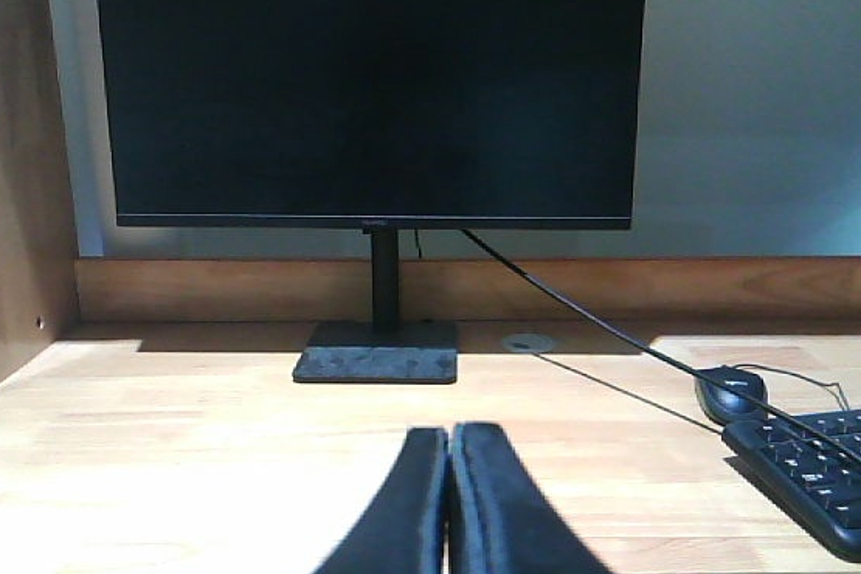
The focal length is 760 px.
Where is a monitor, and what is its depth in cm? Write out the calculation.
Location: (379, 87)
Edge pixels: (112, 161), (635, 161)
Size in pixels = 635 - 112 = 523 px
Physical size ≈ 55.8 cm
Depth = focal length * physical size / size in pixels = 760 * 55.8 / 523 = 81.1 cm
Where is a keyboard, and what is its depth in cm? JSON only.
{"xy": [841, 503], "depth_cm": 55.1}
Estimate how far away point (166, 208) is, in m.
0.830
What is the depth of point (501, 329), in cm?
96.9
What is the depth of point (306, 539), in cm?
54.5
